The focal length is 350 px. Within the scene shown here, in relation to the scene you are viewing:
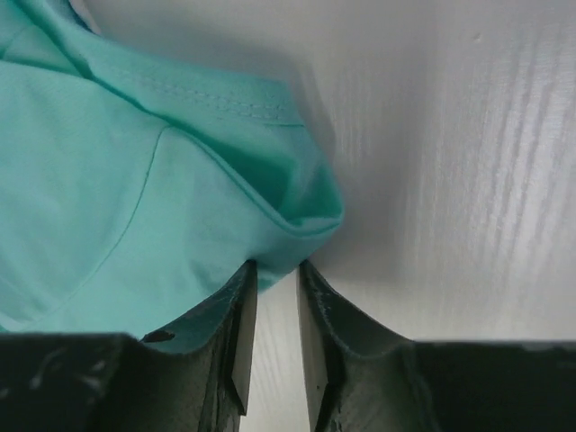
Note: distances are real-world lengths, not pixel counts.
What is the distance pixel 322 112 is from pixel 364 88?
1.6cm

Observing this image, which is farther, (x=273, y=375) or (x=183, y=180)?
(x=273, y=375)

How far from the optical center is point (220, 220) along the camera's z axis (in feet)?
0.450

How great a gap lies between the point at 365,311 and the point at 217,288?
6.5 cm

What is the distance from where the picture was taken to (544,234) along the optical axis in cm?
10.9

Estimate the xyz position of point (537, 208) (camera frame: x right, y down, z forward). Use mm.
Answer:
(76, -3, 106)

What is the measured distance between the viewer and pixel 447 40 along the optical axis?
9.5 centimetres

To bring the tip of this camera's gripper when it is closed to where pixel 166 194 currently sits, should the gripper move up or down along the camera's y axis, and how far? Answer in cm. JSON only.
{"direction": "up", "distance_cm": 3.0}

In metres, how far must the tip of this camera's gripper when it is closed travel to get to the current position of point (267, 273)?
0.007

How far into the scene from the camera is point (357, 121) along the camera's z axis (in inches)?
4.47

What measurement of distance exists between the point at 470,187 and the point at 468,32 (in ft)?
0.146

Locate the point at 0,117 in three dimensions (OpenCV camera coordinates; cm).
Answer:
(-12.4, -4.4, 15.0)

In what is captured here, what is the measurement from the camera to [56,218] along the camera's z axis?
0.561 ft

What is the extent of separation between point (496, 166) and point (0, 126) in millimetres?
195

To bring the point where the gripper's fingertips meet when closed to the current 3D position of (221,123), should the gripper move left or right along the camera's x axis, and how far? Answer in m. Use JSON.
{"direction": "left", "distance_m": 0.019}

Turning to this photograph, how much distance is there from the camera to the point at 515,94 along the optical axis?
3.74 inches

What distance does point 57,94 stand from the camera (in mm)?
138

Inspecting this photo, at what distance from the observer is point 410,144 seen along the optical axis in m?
0.111

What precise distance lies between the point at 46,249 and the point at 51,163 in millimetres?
55

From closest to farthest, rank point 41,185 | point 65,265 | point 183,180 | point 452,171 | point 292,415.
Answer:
point 452,171, point 183,180, point 41,185, point 65,265, point 292,415

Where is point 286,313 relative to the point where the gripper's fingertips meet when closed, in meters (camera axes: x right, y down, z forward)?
(0.003, 0.025, 0.018)

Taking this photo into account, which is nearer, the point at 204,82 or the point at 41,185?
the point at 204,82

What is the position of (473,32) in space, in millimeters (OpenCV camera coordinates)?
(49, -49, 92)

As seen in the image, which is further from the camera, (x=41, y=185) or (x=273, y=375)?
(x=273, y=375)

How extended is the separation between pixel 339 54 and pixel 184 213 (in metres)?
0.083

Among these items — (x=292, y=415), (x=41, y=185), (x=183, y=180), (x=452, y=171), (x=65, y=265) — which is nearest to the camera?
(x=452, y=171)

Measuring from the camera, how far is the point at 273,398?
0.205m
